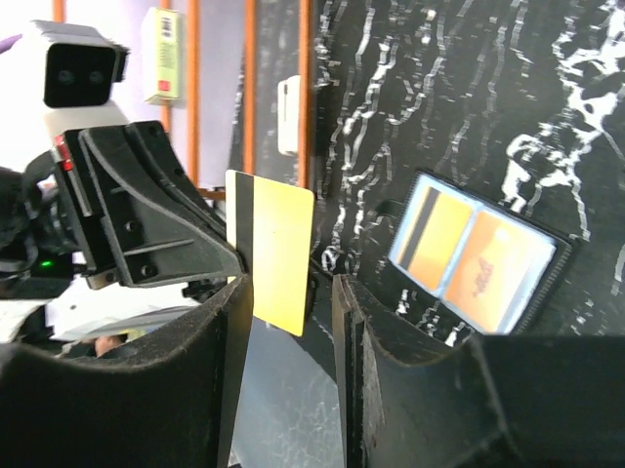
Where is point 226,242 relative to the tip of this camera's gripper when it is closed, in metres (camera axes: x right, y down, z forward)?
(-0.041, -0.014, 0.068)

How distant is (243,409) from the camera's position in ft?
2.475

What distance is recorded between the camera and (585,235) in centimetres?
26.0

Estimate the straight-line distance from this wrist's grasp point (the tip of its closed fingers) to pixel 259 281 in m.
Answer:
0.068

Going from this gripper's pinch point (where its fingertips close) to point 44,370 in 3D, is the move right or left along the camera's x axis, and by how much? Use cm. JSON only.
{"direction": "left", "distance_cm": 1.7}

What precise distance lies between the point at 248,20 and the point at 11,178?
514 millimetres

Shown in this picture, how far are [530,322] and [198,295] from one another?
0.386 meters

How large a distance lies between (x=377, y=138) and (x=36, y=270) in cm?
34.4

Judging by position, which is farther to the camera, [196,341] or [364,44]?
[364,44]

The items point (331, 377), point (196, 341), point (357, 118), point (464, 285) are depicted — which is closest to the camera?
point (196, 341)

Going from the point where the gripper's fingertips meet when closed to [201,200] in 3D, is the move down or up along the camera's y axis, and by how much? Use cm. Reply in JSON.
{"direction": "up", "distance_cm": 4.0}

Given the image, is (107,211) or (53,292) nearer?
(107,211)

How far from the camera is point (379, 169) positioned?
423 mm

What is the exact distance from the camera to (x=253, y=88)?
0.642m

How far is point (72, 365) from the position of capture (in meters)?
0.039

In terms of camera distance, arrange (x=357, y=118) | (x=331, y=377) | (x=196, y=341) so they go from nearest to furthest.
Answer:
(x=196, y=341), (x=357, y=118), (x=331, y=377)

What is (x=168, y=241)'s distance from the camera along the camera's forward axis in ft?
0.762

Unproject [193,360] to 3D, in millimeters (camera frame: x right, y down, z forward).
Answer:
(-22, 23, 70)

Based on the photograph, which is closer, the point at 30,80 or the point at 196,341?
the point at 196,341

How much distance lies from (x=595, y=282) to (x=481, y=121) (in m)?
0.151

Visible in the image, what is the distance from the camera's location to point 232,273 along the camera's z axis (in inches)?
8.55

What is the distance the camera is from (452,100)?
1.128ft

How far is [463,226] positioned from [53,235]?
1.056 feet

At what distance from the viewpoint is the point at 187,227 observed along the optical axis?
222 mm

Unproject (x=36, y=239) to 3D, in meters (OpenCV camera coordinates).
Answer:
(-0.211, 0.001, 0.290)

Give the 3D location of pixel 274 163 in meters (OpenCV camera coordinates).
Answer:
(-0.059, -0.116, 0.597)

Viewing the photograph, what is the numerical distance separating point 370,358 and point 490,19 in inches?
13.19
